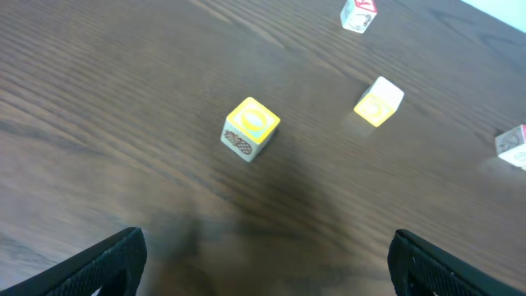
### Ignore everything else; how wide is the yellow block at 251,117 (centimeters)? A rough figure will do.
About 3 centimeters, judging by the image.

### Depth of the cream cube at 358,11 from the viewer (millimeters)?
It's roughly 315 millimeters from the lens.

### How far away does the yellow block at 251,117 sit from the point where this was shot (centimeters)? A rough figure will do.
It's 19 centimeters away.

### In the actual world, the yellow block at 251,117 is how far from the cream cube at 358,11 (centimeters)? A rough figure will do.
Approximately 22 centimeters.

